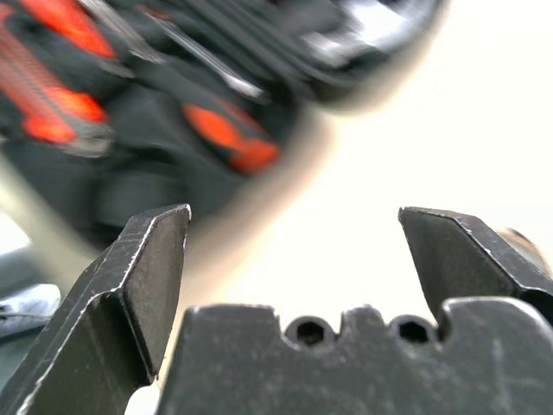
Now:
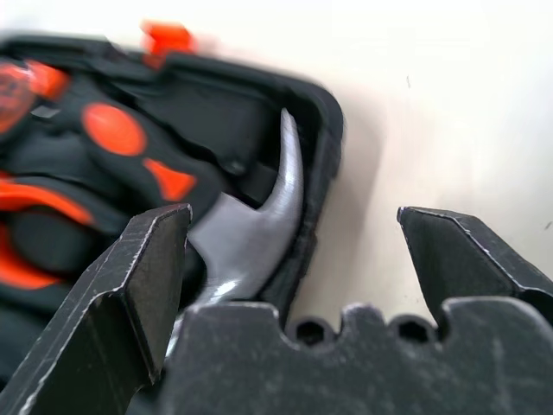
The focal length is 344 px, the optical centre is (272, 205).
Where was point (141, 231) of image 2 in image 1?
on the gripper
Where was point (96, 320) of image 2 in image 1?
on the gripper
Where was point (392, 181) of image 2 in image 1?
[458, 53]
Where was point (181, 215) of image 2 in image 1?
on the gripper
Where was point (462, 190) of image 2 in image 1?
[494, 71]
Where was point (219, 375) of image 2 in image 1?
on the gripper
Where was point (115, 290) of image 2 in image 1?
on the gripper
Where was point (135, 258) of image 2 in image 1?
on the gripper
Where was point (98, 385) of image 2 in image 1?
on the gripper
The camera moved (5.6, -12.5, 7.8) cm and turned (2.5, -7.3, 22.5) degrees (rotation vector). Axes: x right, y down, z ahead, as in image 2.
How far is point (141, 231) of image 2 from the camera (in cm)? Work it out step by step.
In image 1: it moves with the camera, so can't triangulate
Depth by eye ≈ 7.2 cm
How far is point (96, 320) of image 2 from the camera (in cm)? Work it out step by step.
In image 1: it moves with the camera, so can't triangulate
Depth by eye ≈ 5.5 cm
